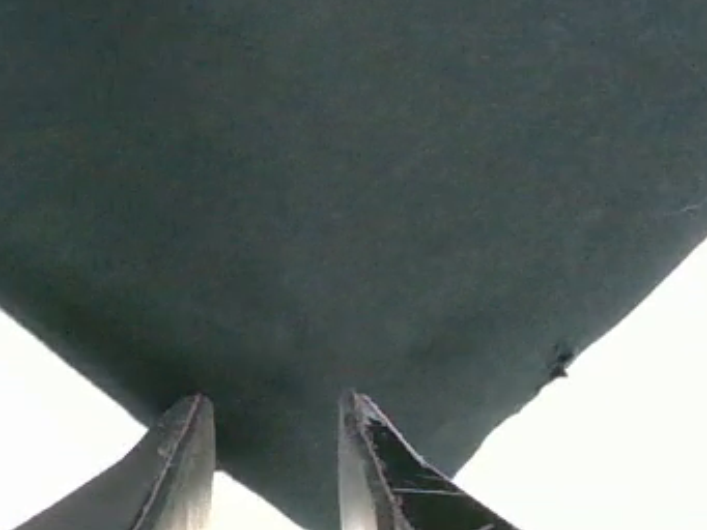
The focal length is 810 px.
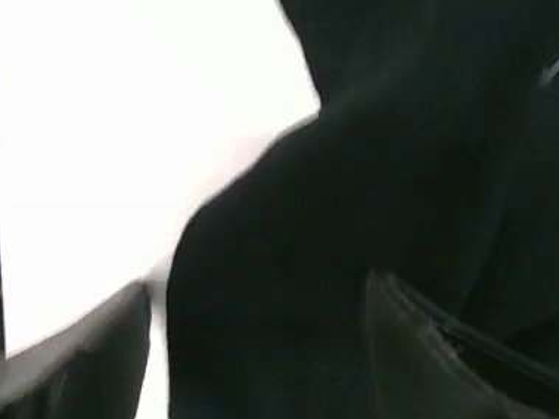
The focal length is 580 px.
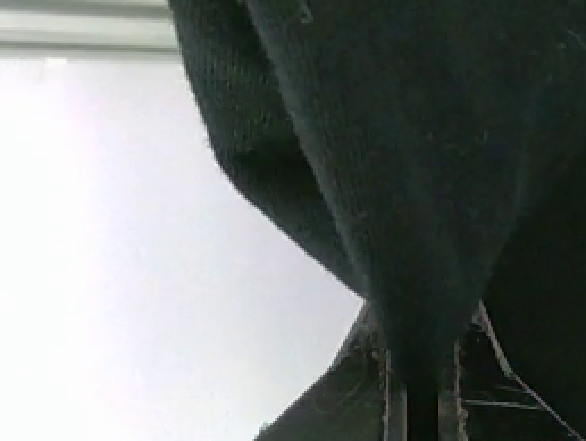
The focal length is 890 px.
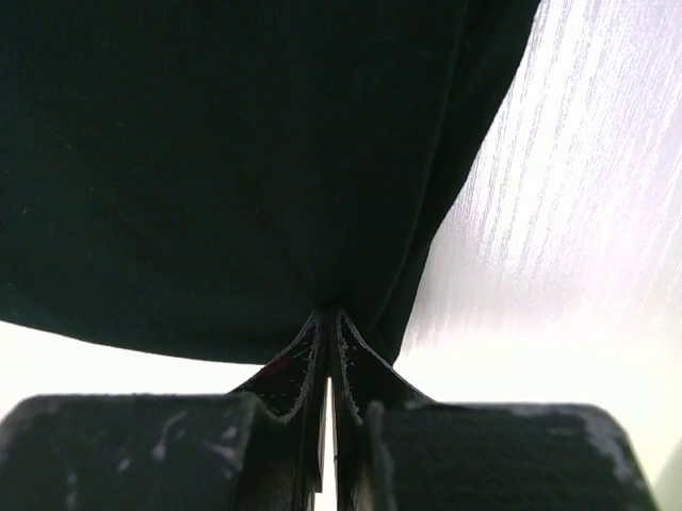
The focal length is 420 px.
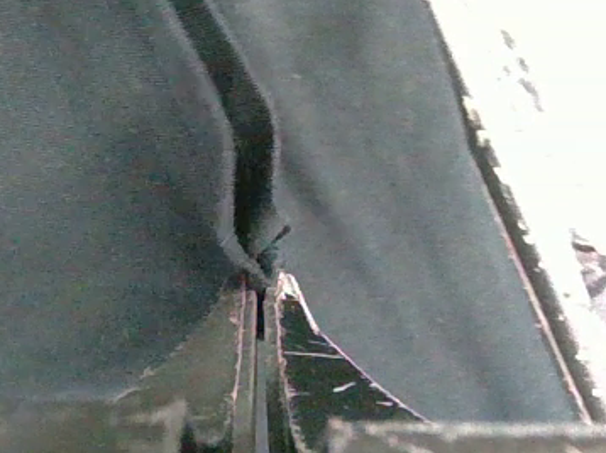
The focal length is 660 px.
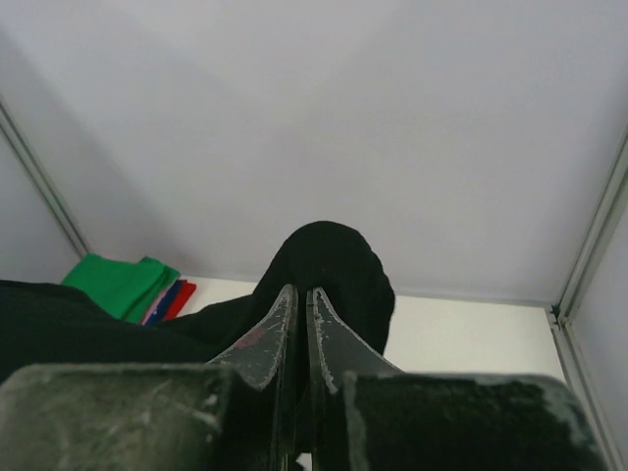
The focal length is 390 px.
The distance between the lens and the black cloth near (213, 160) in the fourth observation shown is 120 mm.
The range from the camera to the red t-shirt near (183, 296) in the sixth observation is 936 mm.
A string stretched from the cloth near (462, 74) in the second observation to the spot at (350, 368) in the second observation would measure 78 mm.
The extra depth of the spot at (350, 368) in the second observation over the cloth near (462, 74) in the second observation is 32 mm.
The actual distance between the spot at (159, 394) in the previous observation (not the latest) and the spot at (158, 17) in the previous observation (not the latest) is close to 102 mm.
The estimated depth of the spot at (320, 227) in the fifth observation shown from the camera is 182 mm.
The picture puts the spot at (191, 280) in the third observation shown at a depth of 463 mm.
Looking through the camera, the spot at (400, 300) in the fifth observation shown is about 193 mm away.
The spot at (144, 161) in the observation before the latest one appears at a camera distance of 167 mm.
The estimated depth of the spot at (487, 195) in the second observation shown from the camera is 130 mm.
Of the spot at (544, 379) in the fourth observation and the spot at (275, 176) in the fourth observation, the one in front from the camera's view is the spot at (275, 176) in the fourth observation.
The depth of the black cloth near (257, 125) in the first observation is 146 mm.
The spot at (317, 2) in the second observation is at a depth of 118 mm.
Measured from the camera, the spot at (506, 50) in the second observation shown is 117 mm away.
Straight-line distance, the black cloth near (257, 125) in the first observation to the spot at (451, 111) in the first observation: 38 mm.
